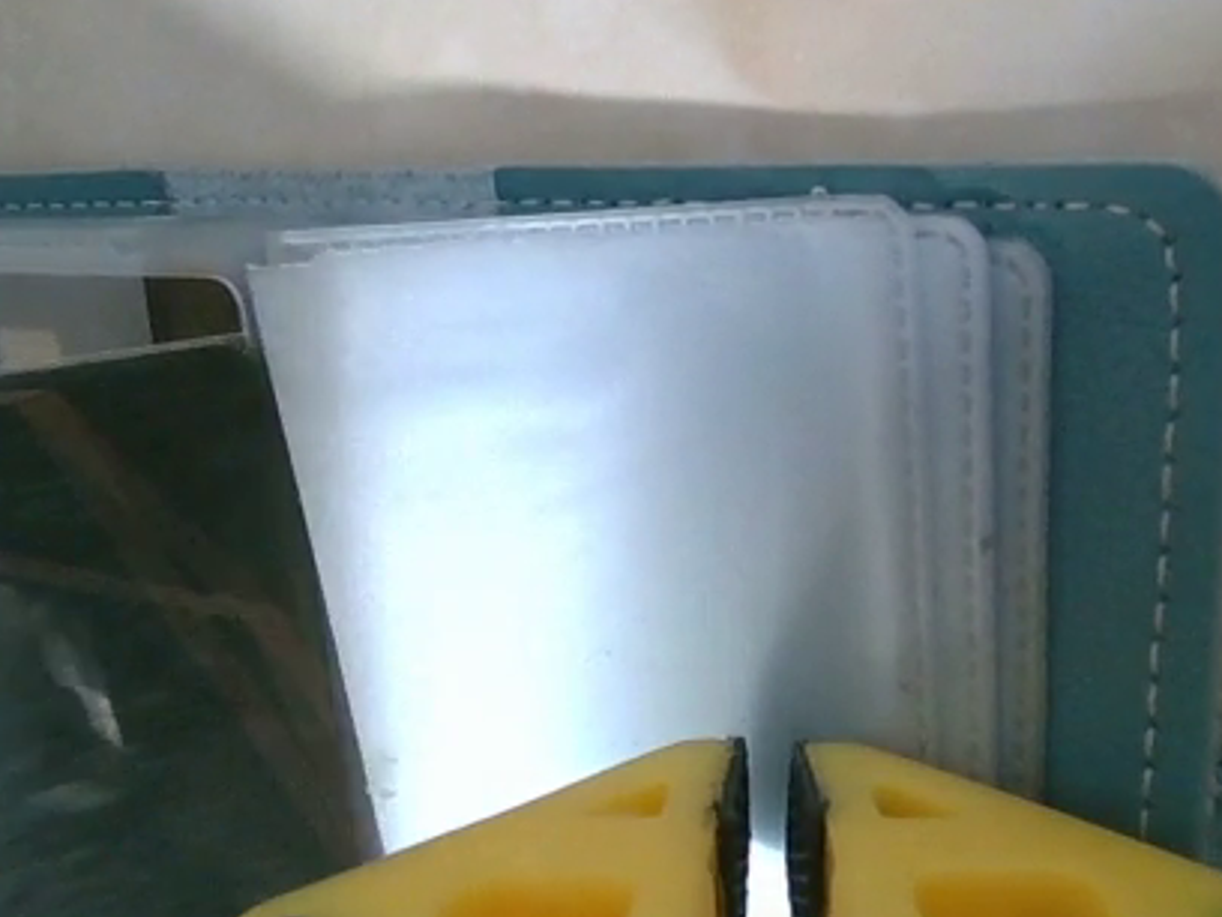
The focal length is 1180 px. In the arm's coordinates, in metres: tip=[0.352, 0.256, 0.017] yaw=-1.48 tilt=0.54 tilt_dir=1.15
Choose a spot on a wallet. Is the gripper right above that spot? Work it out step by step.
Wallet: pixel (1091, 271)
Where the gripper would land: (778, 796)
Offset right in the image ≈ 0.022 m
Offset up in the image ≈ 0.043 m
Image right, in the arm's axes = (cos(yaw), sin(yaw)) = (cos(-1.48), sin(-1.48)) = (0.091, -0.996)
Image up, in the arm's axes = (-sin(yaw), cos(yaw)) = (0.996, 0.091)
Move = offset right × image right + offset up × image up = 0.022 × (0.091, -0.996) + 0.043 × (0.996, 0.091) = (0.045, -0.018) m
Goal = tip + move = (0.352, 0.256) + (0.045, -0.018) = (0.397, 0.238) m
Distance to move = √(0.045² + (-0.018)²) = 0.048 m
Lined up (within 0.02 m)? 0.048 ≥ 0.02, so no
